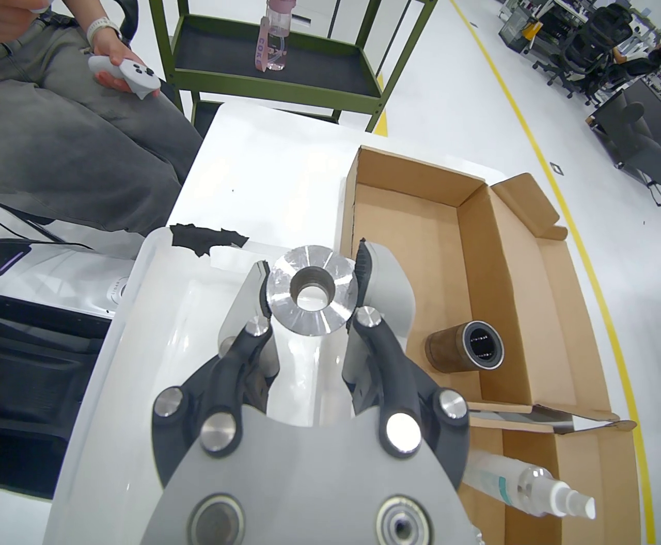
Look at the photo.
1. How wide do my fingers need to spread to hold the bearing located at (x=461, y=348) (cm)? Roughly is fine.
5
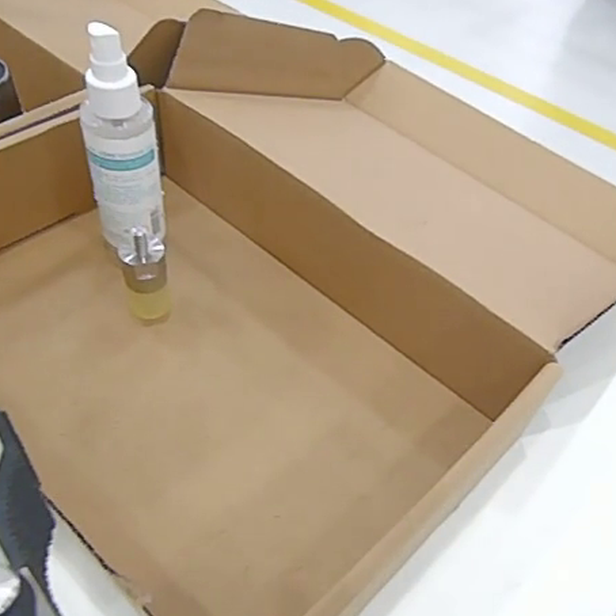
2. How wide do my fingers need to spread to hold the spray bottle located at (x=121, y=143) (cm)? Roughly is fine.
4
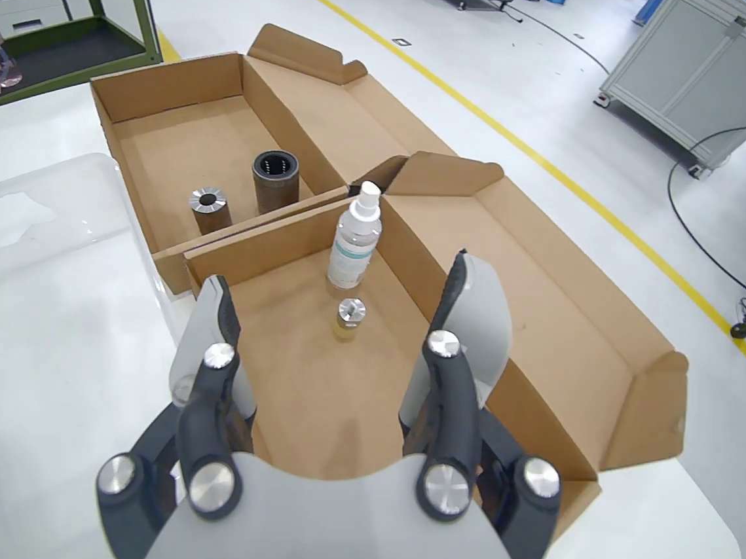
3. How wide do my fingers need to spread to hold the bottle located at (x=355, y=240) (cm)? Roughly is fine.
4
